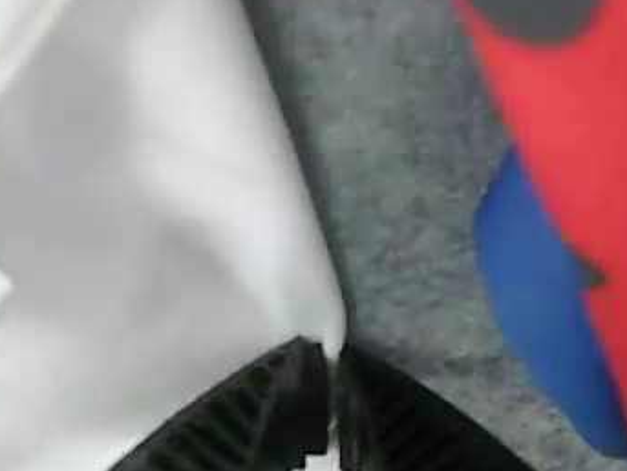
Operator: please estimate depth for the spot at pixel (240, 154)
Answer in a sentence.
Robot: The spot at pixel (240, 154) has a depth from the camera of 9.7 cm.
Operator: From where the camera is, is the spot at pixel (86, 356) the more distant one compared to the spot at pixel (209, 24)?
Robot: yes
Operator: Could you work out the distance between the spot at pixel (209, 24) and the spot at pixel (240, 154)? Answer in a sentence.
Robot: In the real scene, the spot at pixel (209, 24) and the spot at pixel (240, 154) are separated by 1.6 cm, point to point.
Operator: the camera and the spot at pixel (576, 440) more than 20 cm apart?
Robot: no
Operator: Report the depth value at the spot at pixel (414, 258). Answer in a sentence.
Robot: The distance between the lens and the spot at pixel (414, 258) is 10.5 cm.
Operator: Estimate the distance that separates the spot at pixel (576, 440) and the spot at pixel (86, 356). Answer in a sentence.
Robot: The direct distance between the spot at pixel (576, 440) and the spot at pixel (86, 356) works out to 7.2 cm.
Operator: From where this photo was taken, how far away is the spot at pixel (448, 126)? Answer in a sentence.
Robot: Looking through the camera, the spot at pixel (448, 126) is about 9.3 cm away.
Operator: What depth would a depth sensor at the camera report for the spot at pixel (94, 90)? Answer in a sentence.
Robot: The spot at pixel (94, 90) lies at roughly 9.4 cm from the camera.
